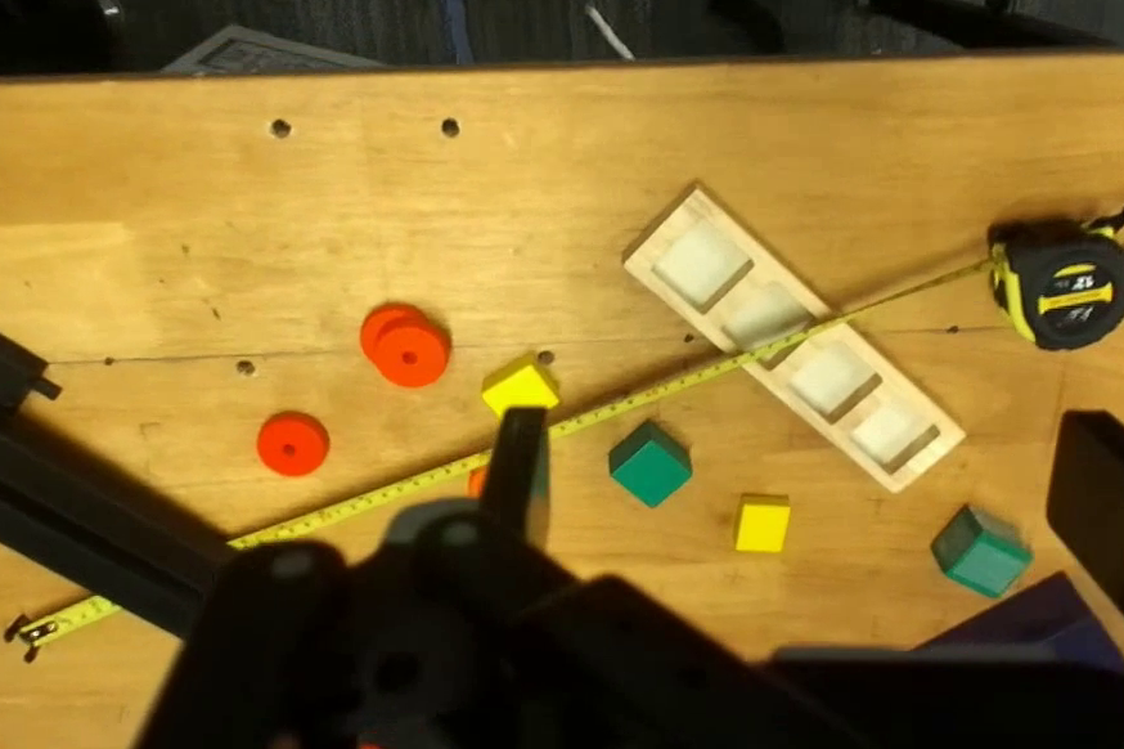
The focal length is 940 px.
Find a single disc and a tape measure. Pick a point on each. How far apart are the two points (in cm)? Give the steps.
Single disc: at (295, 444), depth: about 50.9 cm
Tape measure: at (1068, 286), depth: about 46.7 cm
Difference across the image: about 40.6 cm
Depth difference = 50.9 - 46.7 = 4.2 cm
Total distance = sqrt(difference across the image^2 + depth difference^2) = sqrt(40.6^2 + 4.2^2) = 40.8 cm
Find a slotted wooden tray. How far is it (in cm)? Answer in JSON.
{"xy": [835, 379], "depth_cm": 51.6}
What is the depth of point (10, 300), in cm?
48.1
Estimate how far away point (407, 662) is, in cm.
11.4
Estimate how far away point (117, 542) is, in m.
0.524
